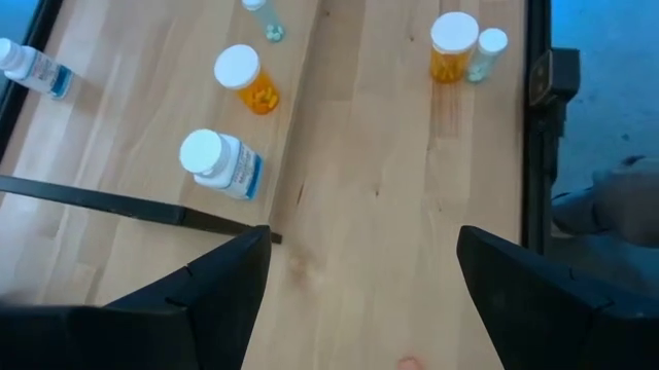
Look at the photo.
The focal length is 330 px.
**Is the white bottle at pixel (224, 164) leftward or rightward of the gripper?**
left

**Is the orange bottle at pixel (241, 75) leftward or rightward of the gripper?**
left

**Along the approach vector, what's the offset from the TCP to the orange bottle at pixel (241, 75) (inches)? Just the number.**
9.1

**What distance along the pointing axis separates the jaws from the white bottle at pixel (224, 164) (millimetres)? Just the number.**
182

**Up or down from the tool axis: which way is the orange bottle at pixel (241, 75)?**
up

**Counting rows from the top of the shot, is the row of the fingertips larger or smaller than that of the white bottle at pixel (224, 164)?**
larger

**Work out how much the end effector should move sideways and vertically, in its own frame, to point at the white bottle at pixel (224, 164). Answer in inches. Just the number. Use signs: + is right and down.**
(-4.1, 1.0)

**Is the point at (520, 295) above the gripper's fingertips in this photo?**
no

